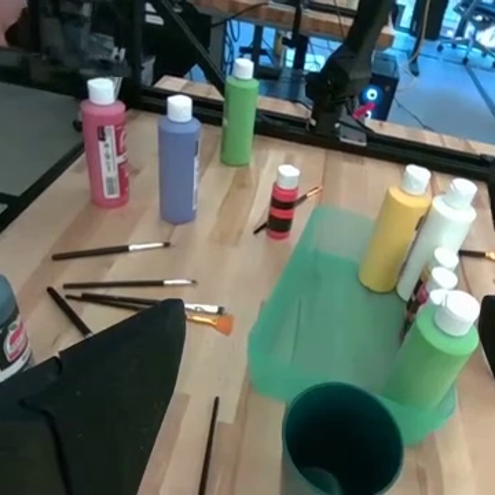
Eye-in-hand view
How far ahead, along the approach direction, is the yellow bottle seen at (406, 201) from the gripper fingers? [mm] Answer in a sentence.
The fingertips would come level with the yellow bottle seen at (406, 201) after a forward move of 363 mm.
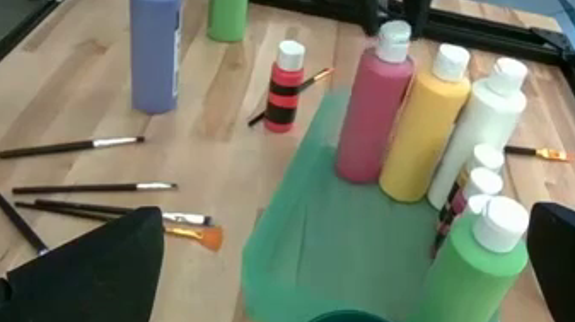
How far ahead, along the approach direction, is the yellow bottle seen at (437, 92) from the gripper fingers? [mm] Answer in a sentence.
The fingertips would come level with the yellow bottle seen at (437, 92) after a forward move of 360 mm.
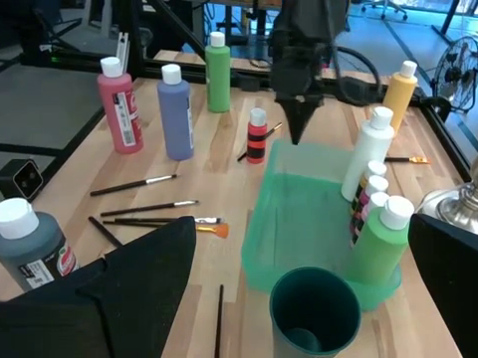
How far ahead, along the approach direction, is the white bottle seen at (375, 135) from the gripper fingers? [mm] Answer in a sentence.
The fingertips would come level with the white bottle seen at (375, 135) after a forward move of 350 mm.
